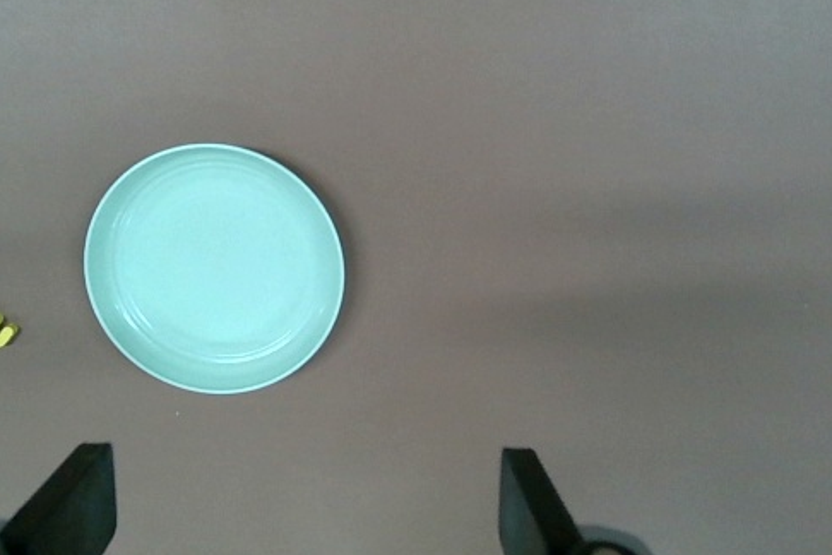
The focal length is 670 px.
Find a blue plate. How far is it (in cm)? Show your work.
Pixel: (213, 262)
Endpoints: (84, 268), (343, 268)
Size in pixels = 343 − 84 = 259 px
Actual size ≈ 19.8 cm
Depth = focal length × actual size / size in pixels = 670 × 19.8 / 259 = 51.2 cm
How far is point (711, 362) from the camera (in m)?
0.536
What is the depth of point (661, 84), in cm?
48.8
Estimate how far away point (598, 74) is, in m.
0.487
